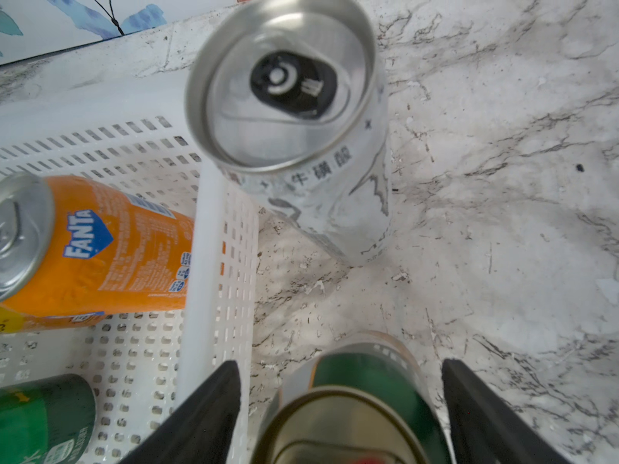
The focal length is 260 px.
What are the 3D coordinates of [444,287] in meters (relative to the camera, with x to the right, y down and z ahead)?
(0.094, 0.036, 0.172)

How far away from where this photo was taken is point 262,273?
216 millimetres

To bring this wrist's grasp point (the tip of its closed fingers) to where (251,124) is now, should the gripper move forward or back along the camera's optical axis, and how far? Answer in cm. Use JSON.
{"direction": "back", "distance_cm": 2.3}

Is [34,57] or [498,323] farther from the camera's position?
[34,57]

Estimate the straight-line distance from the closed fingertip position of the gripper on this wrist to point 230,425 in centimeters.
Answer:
4.0

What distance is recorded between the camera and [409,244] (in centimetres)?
18.6

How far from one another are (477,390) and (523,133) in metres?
0.189

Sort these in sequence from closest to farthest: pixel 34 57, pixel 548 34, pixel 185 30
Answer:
1. pixel 548 34
2. pixel 185 30
3. pixel 34 57

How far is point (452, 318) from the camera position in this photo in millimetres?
166

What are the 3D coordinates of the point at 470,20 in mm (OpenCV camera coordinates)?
(142, -173, 213)

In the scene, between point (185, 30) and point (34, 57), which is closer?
point (185, 30)

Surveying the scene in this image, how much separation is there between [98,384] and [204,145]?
0.258 meters

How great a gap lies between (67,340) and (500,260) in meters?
0.364

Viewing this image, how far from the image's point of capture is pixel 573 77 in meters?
0.177

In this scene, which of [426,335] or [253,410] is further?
[253,410]

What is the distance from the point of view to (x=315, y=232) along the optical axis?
0.339 feet

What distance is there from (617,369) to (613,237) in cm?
7.4

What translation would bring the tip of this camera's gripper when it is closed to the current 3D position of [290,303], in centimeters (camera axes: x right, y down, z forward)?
(-2.4, 0.1, 10.8)

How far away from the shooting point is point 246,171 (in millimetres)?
69

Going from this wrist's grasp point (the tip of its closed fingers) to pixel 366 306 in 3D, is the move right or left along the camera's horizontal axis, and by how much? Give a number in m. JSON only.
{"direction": "right", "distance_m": 0.032}

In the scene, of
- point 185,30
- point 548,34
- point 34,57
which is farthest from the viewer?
point 34,57

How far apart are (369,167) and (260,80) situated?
0.124 feet

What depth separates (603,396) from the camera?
133 mm

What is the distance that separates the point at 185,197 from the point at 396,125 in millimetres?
183

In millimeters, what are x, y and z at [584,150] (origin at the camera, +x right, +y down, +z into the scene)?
(194, -54, 164)

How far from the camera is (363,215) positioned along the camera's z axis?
10.1 cm

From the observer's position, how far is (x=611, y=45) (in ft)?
0.568
